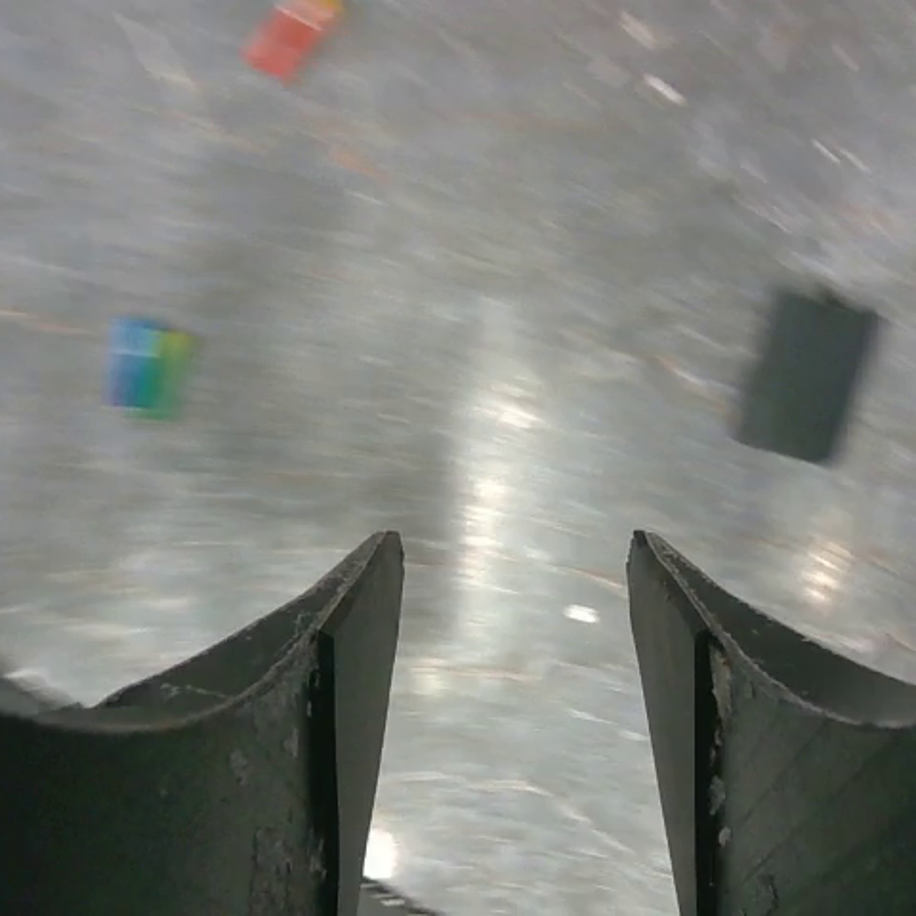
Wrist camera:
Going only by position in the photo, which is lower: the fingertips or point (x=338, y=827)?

point (x=338, y=827)

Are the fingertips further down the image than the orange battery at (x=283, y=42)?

yes

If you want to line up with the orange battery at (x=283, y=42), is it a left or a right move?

left

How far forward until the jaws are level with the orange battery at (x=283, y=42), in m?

0.265

